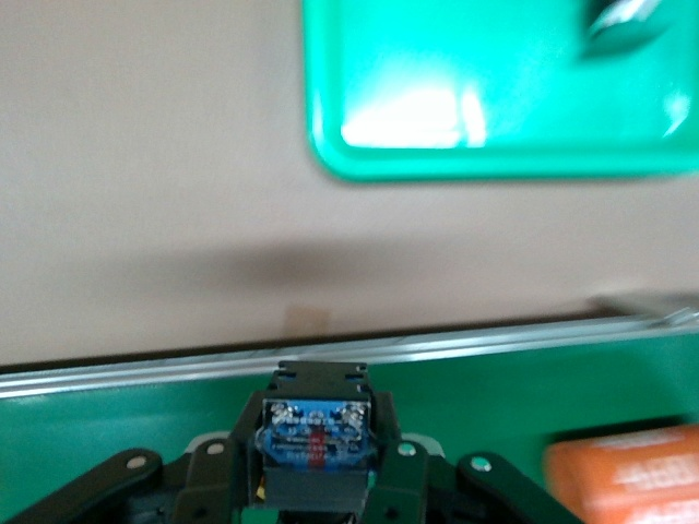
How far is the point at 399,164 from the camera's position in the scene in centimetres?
23.7

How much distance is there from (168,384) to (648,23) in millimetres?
315

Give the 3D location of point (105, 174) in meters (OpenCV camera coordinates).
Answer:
(-0.151, -0.055, 0.257)

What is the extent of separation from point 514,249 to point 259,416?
19.9cm

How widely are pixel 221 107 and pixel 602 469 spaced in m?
0.28

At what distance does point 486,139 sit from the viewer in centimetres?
25.8

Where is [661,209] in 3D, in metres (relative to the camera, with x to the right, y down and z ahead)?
(0.198, -0.035, 0.269)

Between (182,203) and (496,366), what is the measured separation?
20.4 cm

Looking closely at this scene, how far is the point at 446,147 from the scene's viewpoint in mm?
256

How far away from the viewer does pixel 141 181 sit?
0.847ft

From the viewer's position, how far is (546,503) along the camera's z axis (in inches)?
3.70

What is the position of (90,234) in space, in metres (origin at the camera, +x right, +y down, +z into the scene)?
(-0.164, -0.019, 0.263)

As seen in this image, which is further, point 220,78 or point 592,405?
point 220,78

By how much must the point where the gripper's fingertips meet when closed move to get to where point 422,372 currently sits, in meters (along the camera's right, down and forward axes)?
(0.045, -0.006, 0.046)

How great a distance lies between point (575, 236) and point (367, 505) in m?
0.24

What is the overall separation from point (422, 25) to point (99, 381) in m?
0.26

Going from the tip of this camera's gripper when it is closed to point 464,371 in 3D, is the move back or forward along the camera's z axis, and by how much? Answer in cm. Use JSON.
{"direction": "forward", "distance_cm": 4.6}

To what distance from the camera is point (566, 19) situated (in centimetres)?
24.9

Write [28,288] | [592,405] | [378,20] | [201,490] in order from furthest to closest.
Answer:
[28,288]
[378,20]
[592,405]
[201,490]

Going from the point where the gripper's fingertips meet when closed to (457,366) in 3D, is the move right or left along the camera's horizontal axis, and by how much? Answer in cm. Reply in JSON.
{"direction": "right", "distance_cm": 6.3}

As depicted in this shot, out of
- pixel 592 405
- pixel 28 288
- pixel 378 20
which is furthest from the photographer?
pixel 28 288

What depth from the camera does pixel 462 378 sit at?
210 mm

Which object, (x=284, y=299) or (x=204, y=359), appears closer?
(x=204, y=359)

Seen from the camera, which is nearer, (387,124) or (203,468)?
(203,468)

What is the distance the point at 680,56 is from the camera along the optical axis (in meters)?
0.25

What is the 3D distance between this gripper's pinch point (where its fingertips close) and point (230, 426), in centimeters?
7.2

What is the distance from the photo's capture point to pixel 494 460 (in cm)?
10.9
